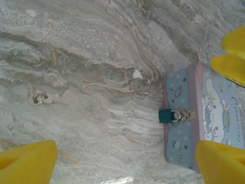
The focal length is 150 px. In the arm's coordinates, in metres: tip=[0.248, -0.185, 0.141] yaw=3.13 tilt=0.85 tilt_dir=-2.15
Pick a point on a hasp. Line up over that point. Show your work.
Hasp: at (186, 114)
Spot straight below the gripper: (76, 138)
Offset right in the image ≈ 0.158 m
Offset up in the image ≈ 0.036 m
Image right, in the arm's axes = (cos(yaw), sin(yaw)) = (cos(3.13), sin(3.13)) = (-1.000, 0.012)
Image up, in the arm's axes = (-sin(yaw), cos(yaw)) = (-0.012, -1.000)
Move = offset right × image right + offset up × image up = 0.158 × (-1.000, 0.012) + 0.036 × (-0.012, -1.000) = (-0.158, -0.034) m
Target = tip + move = (0.248, -0.185) + (-0.158, -0.034) = (0.090, -0.219) m
Length of the move = √((-0.158)² + (-0.034)²) = 0.162 m
Lined up before moving (within 0.02 m)? 0.162 ≥ 0.02, so no
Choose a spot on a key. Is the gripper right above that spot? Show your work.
Key: at (37, 98)
Spot straight below the gripper: (76, 138)
Offset right in the image ≈ -0.051 m
Offset up in the image ≈ 0.048 m
Image right, in the arm's axes = (cos(yaw), sin(yaw)) = (cos(3.13), sin(3.13)) = (-1.000, 0.012)
Image up, in the arm's axes = (-sin(yaw), cos(yaw)) = (-0.012, -1.000)
Move = offset right × image right + offset up × image up = -0.051 × (-1.000, 0.012) + 0.048 × (-0.012, -1.000) = (0.050, -0.049) m
Target = tip + move = (0.248, -0.185) + (0.050, -0.049) = (0.298, -0.234) m
Length of the move = √(0.050² + (-0.049)²) = 0.070 m
Lined up (within 0.02 m)? 0.070 ≥ 0.02, so no
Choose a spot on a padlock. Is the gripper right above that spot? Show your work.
Padlock: at (167, 115)
Spot straight below the gripper: (76, 138)
Offset right in the image ≈ 0.149 m
Offset up in the image ≈ 0.036 m
Image right, in the arm's axes = (cos(yaw), sin(yaw)) = (cos(3.13), sin(3.13)) = (-1.000, 0.012)
Image up, in the arm's axes = (-sin(yaw), cos(yaw)) = (-0.012, -1.000)
Move = offset right × image right + offset up × image up = 0.149 × (-1.000, 0.012) + 0.036 × (-0.012, -1.000) = (-0.149, -0.034) m
Target = tip + move = (0.248, -0.185) + (-0.149, -0.034) = (0.099, -0.219) m
Length of the move = √((-0.149)² + (-0.034)²) = 0.153 m
Lined up (within 0.02 m)? 0.153 ≥ 0.02, so no
